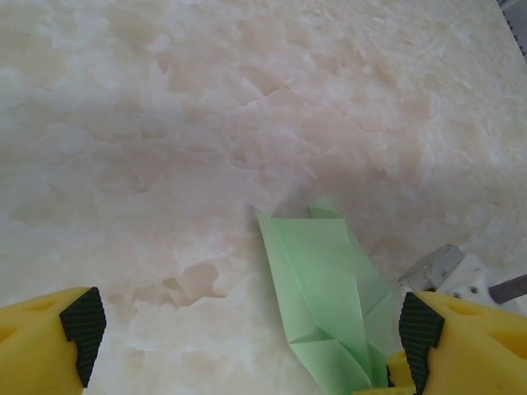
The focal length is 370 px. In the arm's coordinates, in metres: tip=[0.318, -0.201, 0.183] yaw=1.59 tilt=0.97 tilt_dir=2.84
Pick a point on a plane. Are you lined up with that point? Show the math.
Plane: pixel (325, 274)
Where the gripper would land if lowered straight down: (140, 330)
Error right in the image ~ 0.130 m
Error up in the image ~ 0.043 m
Image right, in the arm's axes = (cos(yaw), sin(yaw)) = (cos(1.59), sin(1.59)) = (-0.019, 1.000)
Image up, in the arm's axes = (-sin(yaw), cos(yaw)) = (-1.000, -0.019)
Move = error right * image right + error up * image up = 0.130 * (-0.019, 1.000) + 0.043 * (-1.000, -0.019) = (-0.045, 0.129) m
Goal = tip + move = (0.318, -0.201) + (-0.045, 0.129) = (0.273, -0.072) m
Length of the move = sqrt((-0.045)**2 + 0.129**2) = 0.137 m
Lined up (within 0.02 m)? 0.137 >= 0.02, so no
